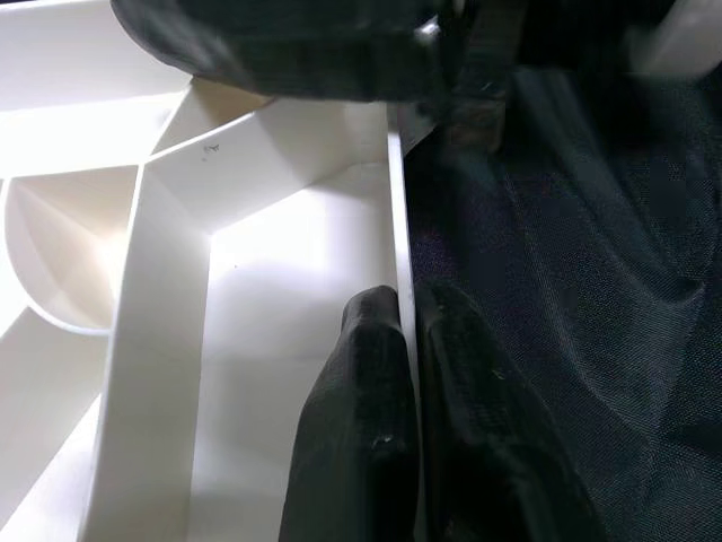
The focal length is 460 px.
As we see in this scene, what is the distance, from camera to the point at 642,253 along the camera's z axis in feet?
0.443

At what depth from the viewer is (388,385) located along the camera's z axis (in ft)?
0.204

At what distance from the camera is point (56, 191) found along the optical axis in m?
0.127

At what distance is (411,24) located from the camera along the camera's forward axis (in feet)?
0.209

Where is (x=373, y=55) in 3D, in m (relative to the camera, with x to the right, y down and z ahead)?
(0.001, -0.031, 0.066)

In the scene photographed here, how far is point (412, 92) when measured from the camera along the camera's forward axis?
7.3 cm

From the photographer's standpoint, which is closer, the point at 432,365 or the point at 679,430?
the point at 432,365

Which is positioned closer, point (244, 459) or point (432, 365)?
point (432, 365)

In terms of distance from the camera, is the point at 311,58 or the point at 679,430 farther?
the point at 679,430

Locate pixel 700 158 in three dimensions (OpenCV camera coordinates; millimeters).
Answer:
(105, -35, 143)

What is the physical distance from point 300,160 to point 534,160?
0.075 meters

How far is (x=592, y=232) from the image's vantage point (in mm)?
139

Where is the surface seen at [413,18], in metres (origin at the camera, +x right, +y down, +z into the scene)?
(0.007, -0.035, 0.064)

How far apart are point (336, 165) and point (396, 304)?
0.246 feet

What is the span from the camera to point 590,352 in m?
0.127

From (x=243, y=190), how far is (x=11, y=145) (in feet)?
0.366

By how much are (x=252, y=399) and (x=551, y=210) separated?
0.346ft

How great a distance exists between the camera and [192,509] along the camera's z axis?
0.374ft

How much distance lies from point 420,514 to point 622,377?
0.083 metres

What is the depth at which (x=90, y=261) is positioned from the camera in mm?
141

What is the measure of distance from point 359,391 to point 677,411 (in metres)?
0.103
